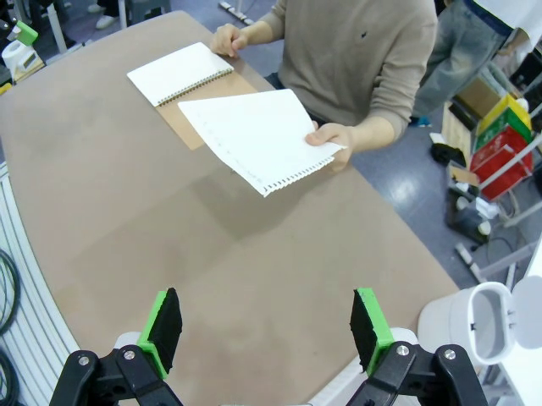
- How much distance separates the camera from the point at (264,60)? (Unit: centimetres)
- It's roughly 198.1 centimetres from the lens.
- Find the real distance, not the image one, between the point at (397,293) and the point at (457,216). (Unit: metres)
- ~1.558 metres
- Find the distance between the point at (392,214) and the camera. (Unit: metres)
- I'd say 0.579 metres.
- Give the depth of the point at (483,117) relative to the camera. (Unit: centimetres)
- It's roughly 226.2 centimetres from the lens.
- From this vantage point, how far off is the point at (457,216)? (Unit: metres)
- About 1.729 metres.
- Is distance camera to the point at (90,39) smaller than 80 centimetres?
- no
